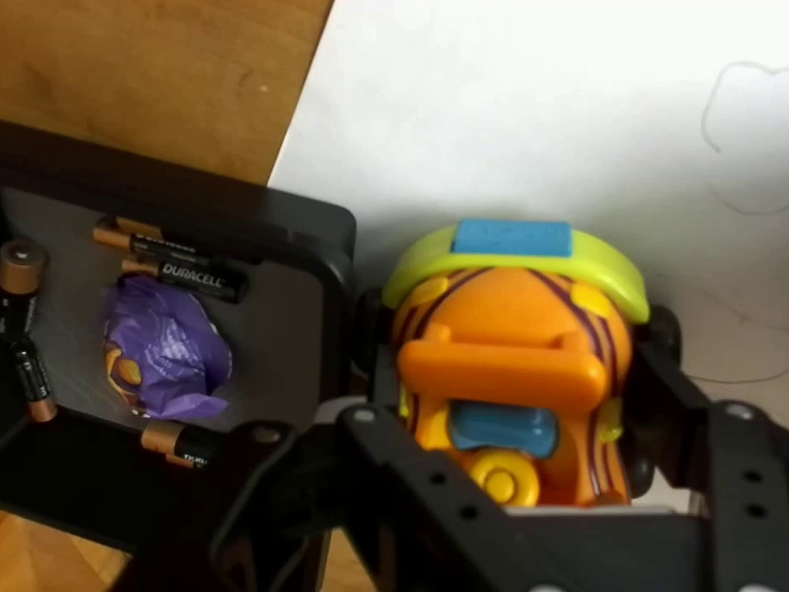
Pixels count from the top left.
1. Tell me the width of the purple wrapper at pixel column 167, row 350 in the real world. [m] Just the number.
0.042
